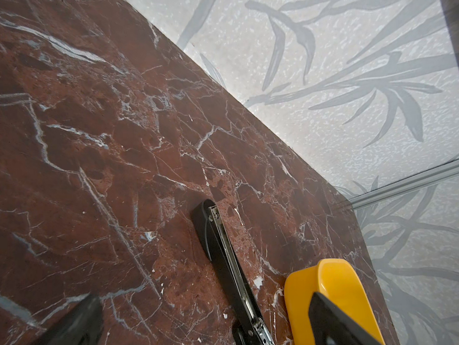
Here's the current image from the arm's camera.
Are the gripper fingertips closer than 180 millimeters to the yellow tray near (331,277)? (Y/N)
N
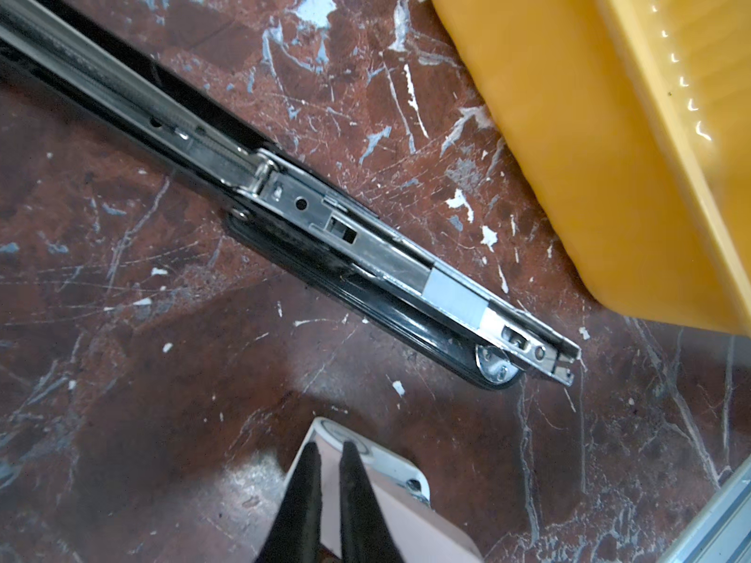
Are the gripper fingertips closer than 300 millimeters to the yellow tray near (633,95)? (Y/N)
Y
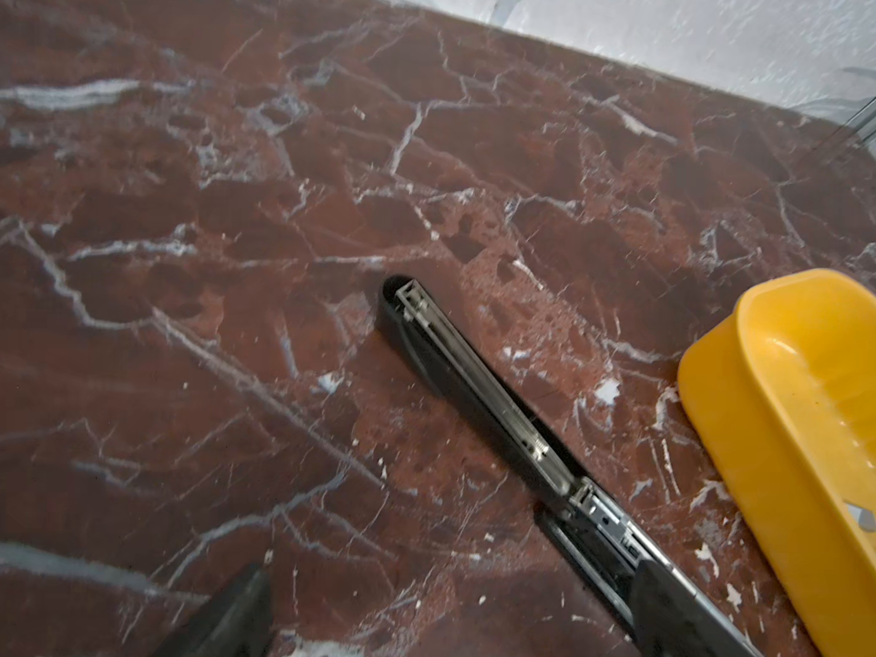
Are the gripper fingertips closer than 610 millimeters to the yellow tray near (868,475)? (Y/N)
Y
